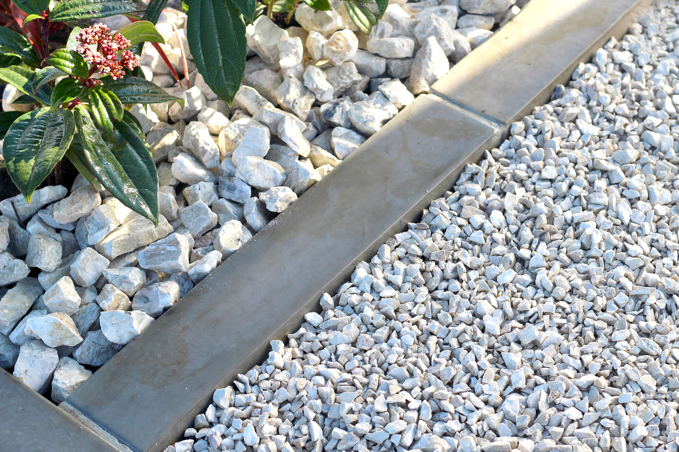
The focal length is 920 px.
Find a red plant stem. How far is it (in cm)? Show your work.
Pixel: (182, 56)
Edges: (174, 22), (189, 87)
Apparent size = √((189 − 174)² + (87 − 22)²) = 67 px
True size ≈ 7.0 cm
Distance = focal length × true size / apparent size = 920 × 7.0 / 67 = 96.1 cm
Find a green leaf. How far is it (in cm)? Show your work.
Pixel: (121, 164)
Edges: (76, 105), (157, 220)
Apparent size = √((157 − 76)² + (220 − 105)²) = 141 px
True size ≈ 12.0 cm
Distance = focal length × true size / apparent size = 920 × 12.0 / 141 = 78.3 cm
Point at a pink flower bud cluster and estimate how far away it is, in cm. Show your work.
Pixel: (106, 51)
Edges: (79, 32), (132, 68)
Apparent size = √((132 − 79)² + (68 − 32)²) = 64 px
True size ≈ 5.3 cm
Distance = focal length × true size / apparent size = 920 × 5.3 / 64 = 76.2 cm
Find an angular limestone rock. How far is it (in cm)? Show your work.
Pixel: (133, 236)
Edges: (96, 250), (168, 223)
Apparent size = √((168 − 96)² + (250 − 223)²) = 77 px
True size ≈ 7.0 cm
Distance = focal length × true size / apparent size = 920 × 7.0 / 77 = 83.6 cm
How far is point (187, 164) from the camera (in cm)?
89.8
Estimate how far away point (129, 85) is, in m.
0.801
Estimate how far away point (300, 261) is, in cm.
83.4
